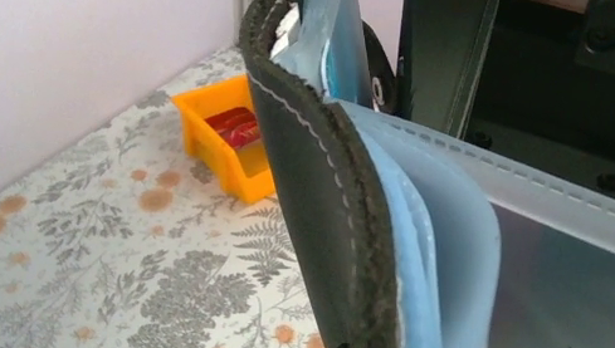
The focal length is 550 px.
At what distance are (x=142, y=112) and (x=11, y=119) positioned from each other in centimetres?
19.0

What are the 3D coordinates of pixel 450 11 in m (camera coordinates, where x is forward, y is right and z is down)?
(0.117, 0.032, -0.036)

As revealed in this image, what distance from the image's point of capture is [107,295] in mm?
593

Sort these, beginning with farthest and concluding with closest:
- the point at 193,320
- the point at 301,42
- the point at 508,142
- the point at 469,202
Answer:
the point at 193,320 → the point at 508,142 → the point at 301,42 → the point at 469,202

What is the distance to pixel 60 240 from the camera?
647mm

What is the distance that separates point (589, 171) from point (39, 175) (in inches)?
28.07

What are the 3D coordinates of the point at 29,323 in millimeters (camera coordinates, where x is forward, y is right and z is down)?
(564, -266, 146)

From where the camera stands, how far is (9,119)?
0.681m

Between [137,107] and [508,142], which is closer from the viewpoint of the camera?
[508,142]

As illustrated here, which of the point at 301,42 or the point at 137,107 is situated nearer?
the point at 301,42

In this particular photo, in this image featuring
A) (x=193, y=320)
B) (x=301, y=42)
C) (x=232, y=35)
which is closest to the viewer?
(x=301, y=42)

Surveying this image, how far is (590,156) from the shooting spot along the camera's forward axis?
144 mm

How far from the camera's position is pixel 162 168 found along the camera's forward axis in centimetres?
74.8

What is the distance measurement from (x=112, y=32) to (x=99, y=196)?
231 millimetres

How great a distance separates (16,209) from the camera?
2.231ft

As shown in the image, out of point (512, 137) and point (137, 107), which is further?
point (137, 107)

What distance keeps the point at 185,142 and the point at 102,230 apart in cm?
16.1

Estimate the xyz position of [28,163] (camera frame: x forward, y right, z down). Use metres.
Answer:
(0.727, -0.343, -0.012)

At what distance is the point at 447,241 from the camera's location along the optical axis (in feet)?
0.221

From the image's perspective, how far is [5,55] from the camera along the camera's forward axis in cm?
64.8

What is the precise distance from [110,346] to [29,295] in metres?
0.109

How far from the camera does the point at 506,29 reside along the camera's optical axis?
0.137m

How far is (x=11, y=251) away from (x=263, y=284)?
273mm
